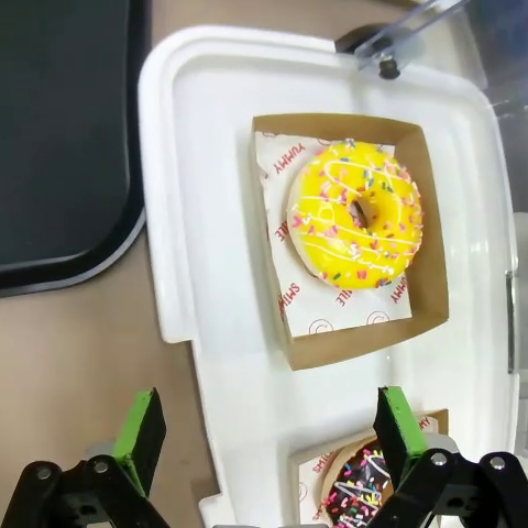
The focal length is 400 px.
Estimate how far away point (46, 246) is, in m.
0.187
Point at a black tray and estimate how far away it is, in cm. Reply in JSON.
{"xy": [44, 193], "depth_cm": 18.6}
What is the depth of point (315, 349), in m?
0.241
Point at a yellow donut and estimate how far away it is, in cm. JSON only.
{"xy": [350, 255], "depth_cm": 22.7}
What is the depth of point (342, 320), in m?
0.261
